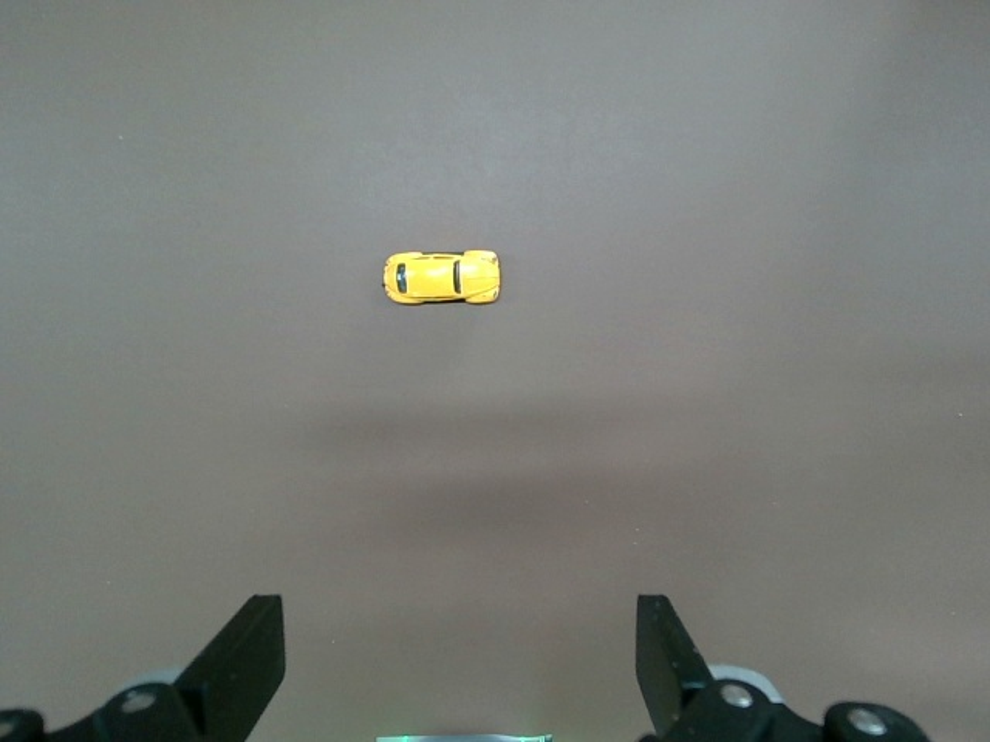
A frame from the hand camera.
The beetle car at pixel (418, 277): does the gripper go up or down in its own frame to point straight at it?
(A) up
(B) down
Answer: (A)
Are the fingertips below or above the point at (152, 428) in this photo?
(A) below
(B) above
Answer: (A)
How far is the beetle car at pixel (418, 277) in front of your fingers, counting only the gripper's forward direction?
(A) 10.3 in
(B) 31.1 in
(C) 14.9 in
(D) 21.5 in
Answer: (C)
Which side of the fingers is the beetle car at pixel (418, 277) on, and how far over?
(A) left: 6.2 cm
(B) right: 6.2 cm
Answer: (A)
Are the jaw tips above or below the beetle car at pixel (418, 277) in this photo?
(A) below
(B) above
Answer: (A)
